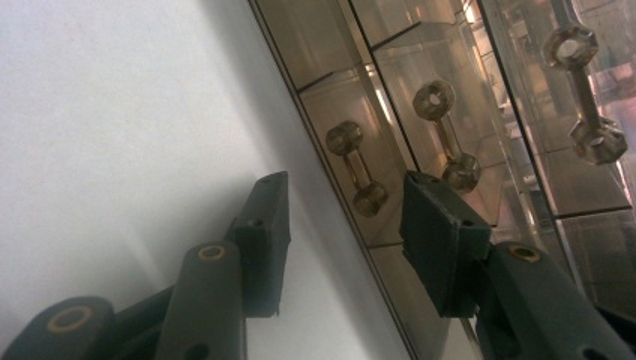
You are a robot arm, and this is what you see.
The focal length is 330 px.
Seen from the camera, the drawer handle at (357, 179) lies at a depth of 0.124m.
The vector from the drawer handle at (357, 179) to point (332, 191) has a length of 0.017m.
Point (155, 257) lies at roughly 0.079m from the camera.
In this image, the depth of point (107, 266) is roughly 0.071m.
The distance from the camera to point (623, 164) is 0.086m.
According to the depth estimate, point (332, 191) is 0.138m from the camera.
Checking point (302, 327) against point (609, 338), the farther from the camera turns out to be point (302, 327).
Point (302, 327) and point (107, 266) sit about 0.064m from each other.
